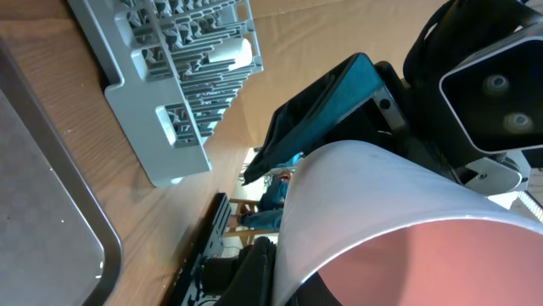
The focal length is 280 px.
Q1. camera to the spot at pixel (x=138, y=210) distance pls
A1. About 389 mm.

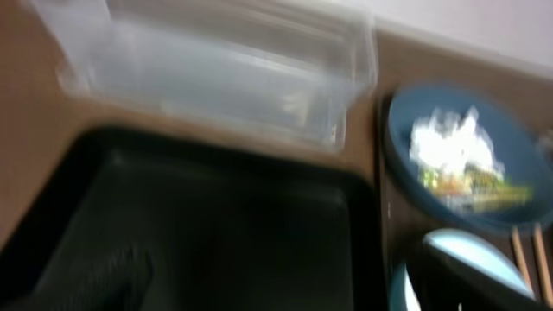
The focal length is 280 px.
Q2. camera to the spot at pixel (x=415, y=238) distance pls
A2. About 286 mm.

